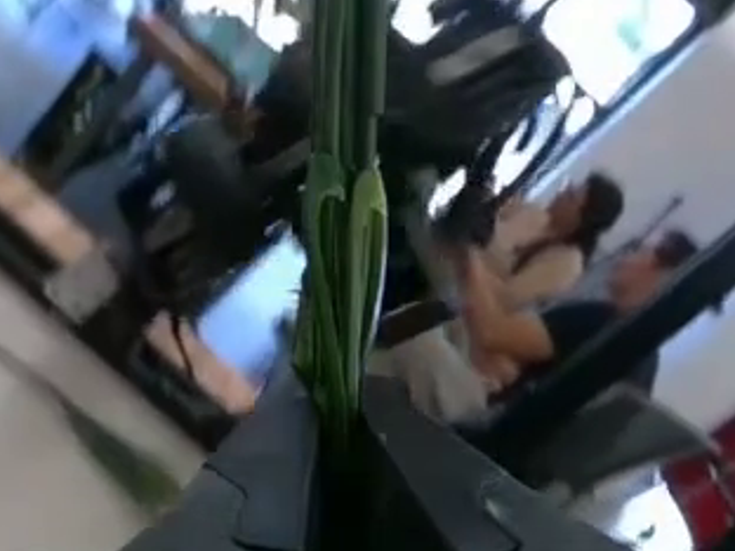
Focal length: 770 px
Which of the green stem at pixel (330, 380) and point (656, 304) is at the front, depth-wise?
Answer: The green stem at pixel (330, 380)
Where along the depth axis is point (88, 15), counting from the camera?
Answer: ~426.1 cm
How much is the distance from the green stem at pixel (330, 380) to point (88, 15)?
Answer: ~472.3 cm
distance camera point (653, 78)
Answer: ~449.4 cm
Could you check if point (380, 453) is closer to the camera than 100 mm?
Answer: Yep
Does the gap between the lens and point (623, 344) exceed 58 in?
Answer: Nope
